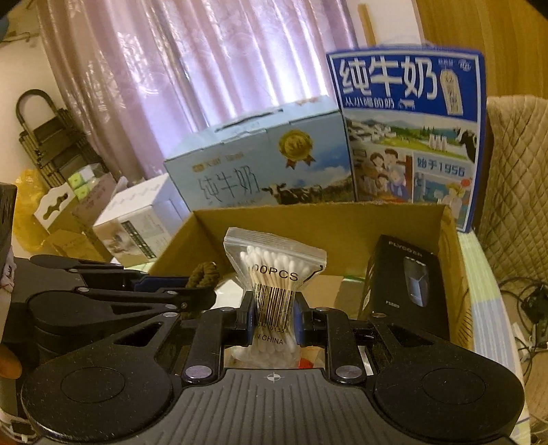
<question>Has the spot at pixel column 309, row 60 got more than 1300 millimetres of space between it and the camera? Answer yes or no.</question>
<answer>No</answer>
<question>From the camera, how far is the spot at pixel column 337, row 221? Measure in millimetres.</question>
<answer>285 millimetres</answer>
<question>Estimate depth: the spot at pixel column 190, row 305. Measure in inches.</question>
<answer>7.0 inches</answer>
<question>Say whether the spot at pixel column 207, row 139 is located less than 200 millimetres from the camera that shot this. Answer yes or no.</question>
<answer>No</answer>
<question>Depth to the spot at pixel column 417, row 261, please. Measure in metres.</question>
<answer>0.238 metres</answer>
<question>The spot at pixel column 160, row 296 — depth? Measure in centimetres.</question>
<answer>15.3 centimetres</answer>
